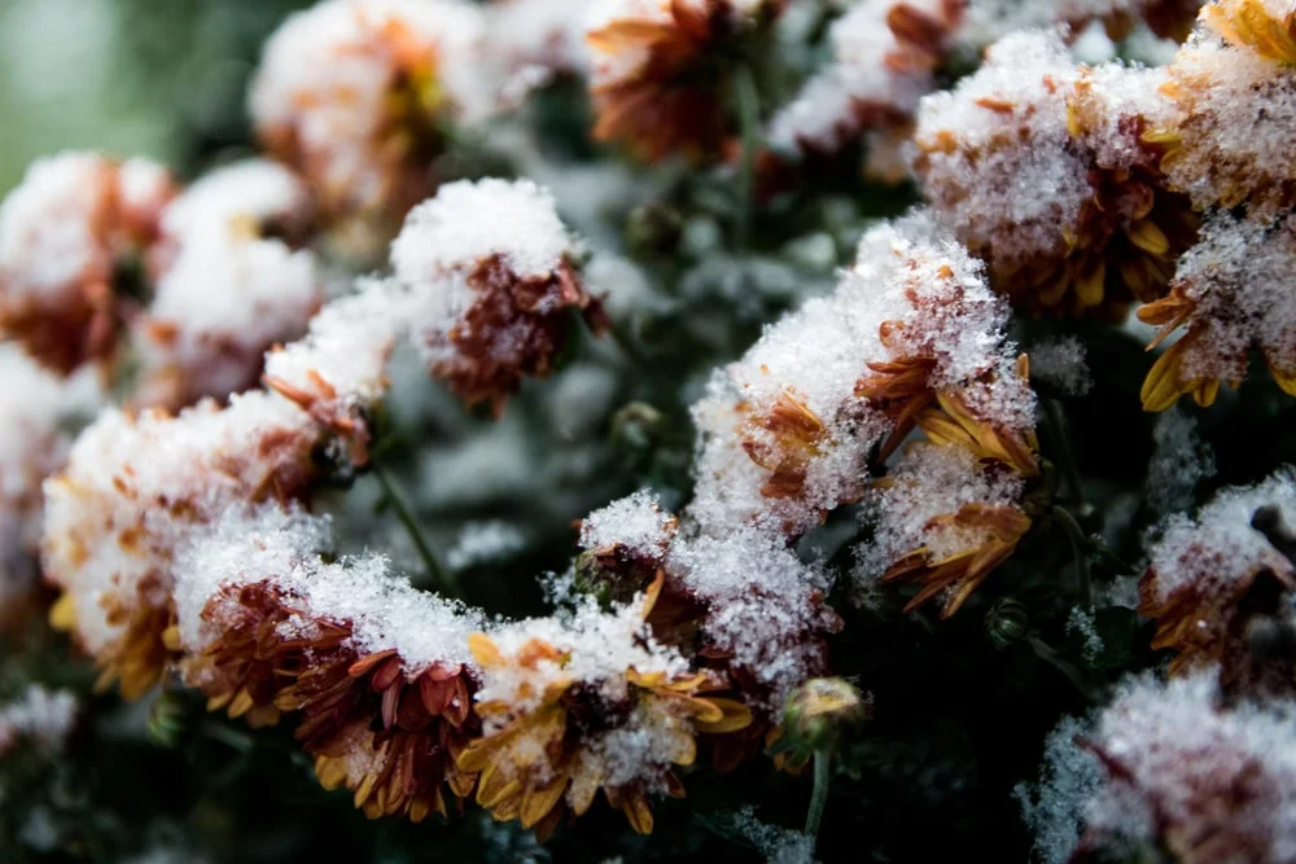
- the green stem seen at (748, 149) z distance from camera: 348 millimeters
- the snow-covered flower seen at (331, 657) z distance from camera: 262 millimeters
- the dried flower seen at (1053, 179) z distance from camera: 272 millimeters
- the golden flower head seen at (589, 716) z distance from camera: 250 millimeters
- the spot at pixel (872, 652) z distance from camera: 271 millimeters
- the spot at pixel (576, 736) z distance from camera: 251 millimeters
